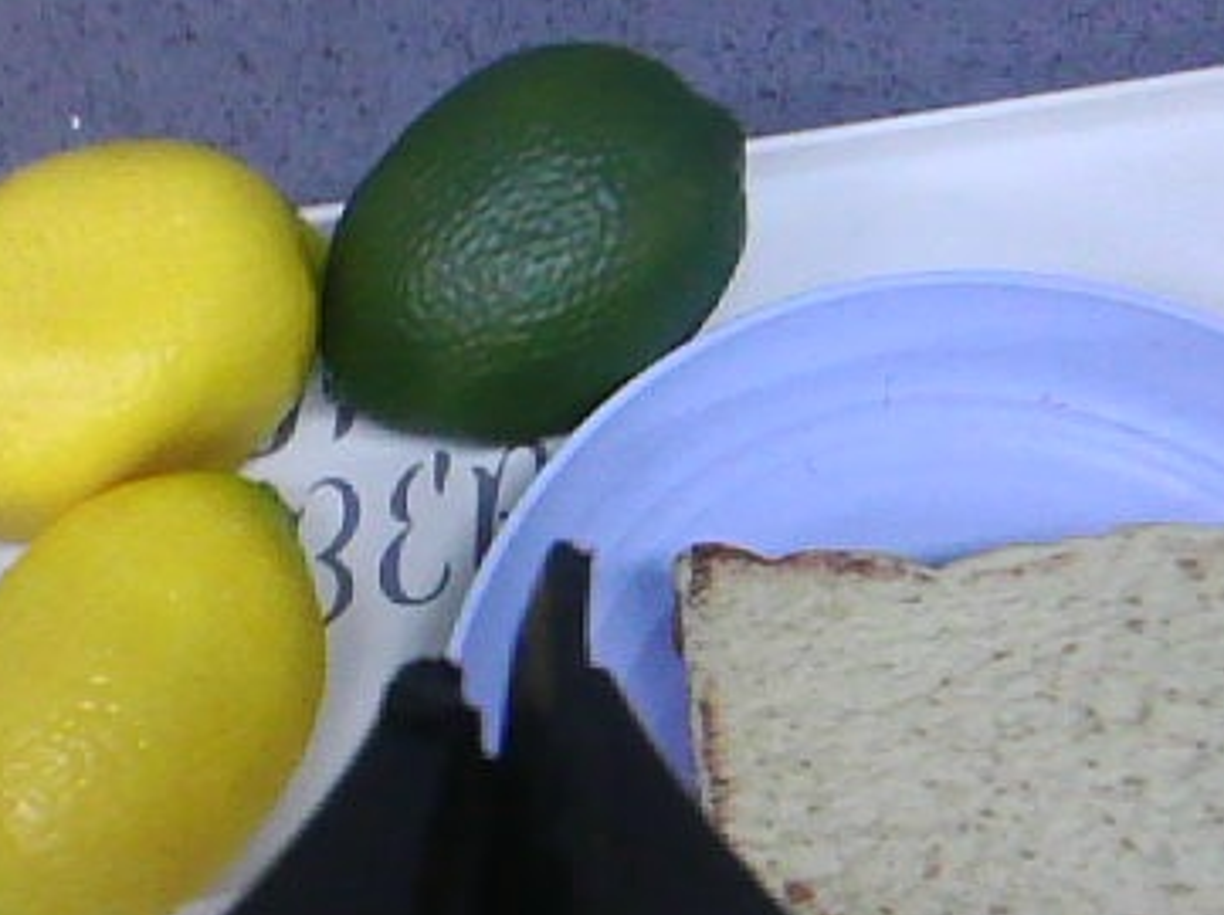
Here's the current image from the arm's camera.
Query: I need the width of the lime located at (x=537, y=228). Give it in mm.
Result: Around 61 mm across.
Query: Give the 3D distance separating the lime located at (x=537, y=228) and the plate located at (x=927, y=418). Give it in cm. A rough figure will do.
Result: Around 10 cm.
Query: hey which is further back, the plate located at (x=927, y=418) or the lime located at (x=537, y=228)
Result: That would be the plate.
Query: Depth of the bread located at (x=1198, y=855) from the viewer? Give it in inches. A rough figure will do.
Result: Maybe 10 in.
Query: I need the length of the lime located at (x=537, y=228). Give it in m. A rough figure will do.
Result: I'd guess 0.09 m.
